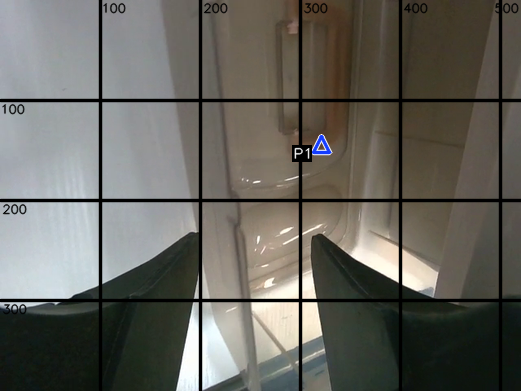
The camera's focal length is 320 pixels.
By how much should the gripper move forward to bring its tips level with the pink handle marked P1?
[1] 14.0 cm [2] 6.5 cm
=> 1
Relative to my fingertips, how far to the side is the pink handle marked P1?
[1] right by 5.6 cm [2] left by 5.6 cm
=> 1
